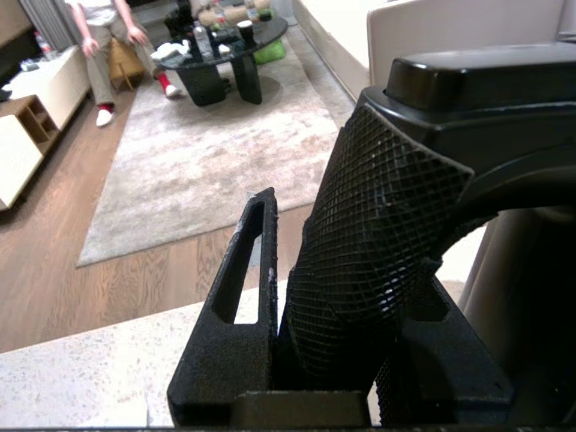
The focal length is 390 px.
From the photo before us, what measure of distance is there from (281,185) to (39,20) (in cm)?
328.9

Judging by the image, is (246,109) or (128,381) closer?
(128,381)

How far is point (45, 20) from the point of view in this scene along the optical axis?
3622 millimetres

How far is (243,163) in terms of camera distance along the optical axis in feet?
7.365

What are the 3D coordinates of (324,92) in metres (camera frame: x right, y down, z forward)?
(0.259, -0.876, 2.749)

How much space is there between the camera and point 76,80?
11.038 feet

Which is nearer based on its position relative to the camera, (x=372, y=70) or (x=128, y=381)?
(x=128, y=381)

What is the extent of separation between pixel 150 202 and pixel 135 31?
1.668m

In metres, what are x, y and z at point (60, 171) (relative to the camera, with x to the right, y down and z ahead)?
(-1.576, -0.306, 2.646)

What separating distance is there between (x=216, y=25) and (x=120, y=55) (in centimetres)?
96.8

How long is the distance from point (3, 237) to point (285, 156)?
1.690 metres

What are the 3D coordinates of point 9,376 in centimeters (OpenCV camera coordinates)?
(-25.8, 14.9, 34.9)

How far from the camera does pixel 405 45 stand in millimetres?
1677

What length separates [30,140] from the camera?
252.9 centimetres

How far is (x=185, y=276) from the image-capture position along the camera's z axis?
5.404 ft

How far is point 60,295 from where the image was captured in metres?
1.717

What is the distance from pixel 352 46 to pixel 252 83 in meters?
0.966

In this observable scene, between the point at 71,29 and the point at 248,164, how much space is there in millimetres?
2803

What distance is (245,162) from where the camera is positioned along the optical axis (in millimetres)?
2253

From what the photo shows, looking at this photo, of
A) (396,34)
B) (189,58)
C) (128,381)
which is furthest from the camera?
(189,58)

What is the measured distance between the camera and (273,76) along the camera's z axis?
3.154 meters

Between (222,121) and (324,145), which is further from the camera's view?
(222,121)

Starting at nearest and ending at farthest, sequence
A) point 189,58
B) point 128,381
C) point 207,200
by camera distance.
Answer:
point 128,381 < point 207,200 < point 189,58
